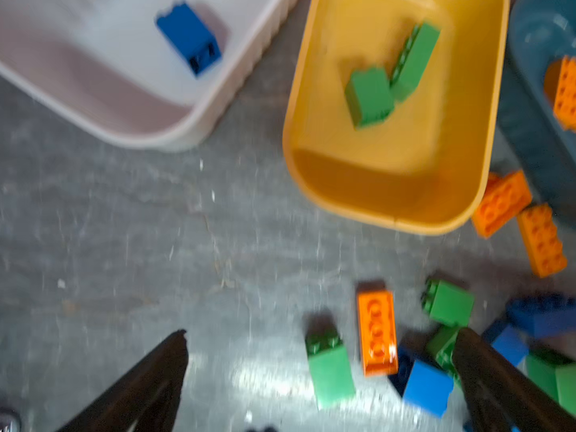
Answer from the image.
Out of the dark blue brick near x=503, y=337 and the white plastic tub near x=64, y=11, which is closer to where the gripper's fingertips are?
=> the dark blue brick
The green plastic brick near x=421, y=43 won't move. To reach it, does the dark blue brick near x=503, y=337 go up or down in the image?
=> up
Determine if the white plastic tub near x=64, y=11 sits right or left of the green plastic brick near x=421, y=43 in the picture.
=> left
